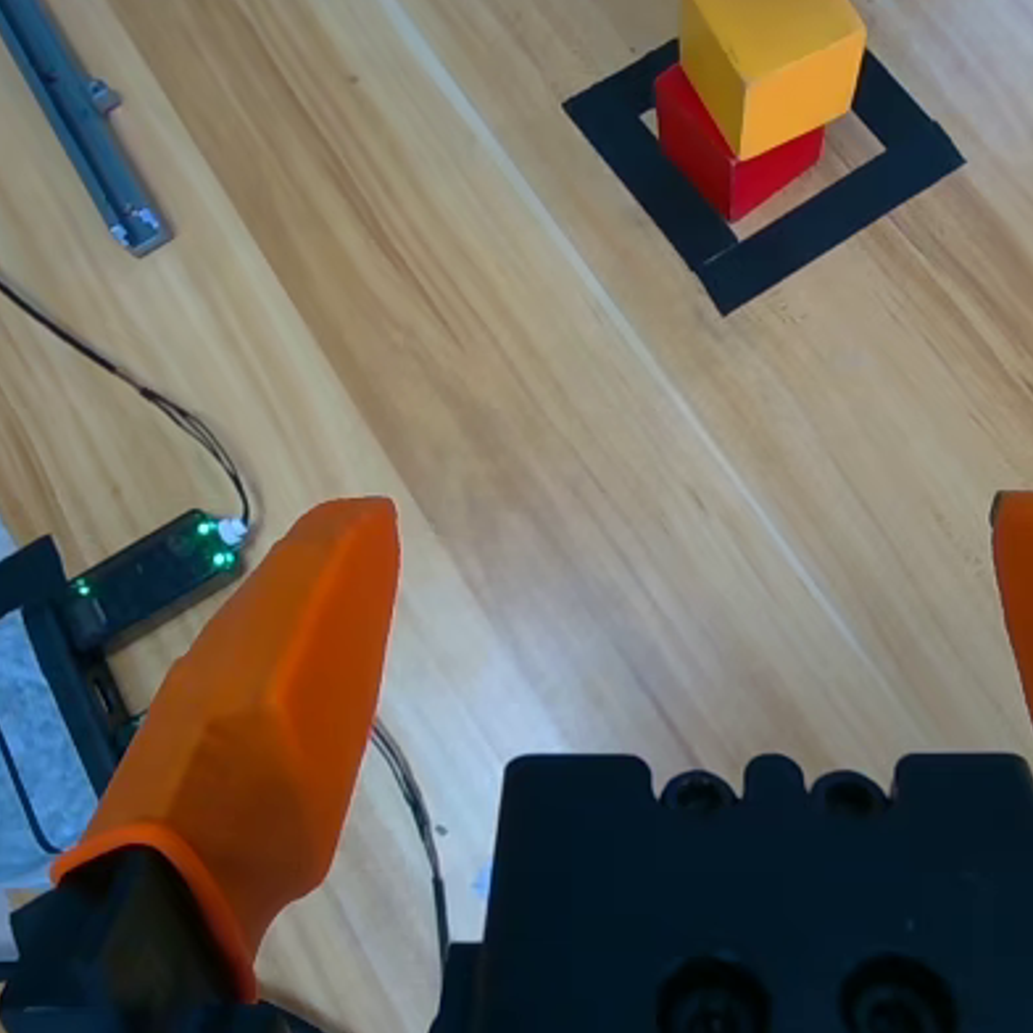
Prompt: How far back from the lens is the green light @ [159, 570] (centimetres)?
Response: ~32.4 centimetres

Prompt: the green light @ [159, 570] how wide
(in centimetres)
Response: ~2.8 centimetres

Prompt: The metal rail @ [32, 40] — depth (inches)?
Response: ~14.8 inches

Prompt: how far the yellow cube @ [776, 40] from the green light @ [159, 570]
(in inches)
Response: ~9.6 inches

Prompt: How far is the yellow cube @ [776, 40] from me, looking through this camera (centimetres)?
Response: ~28.3 centimetres

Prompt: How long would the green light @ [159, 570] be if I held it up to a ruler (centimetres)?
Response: ~6.1 centimetres

